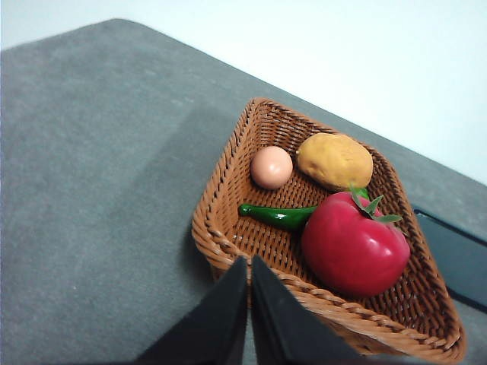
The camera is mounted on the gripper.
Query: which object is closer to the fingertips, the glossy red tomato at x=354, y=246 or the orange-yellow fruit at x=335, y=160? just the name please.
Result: the glossy red tomato
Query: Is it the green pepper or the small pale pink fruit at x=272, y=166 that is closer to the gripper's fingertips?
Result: the green pepper
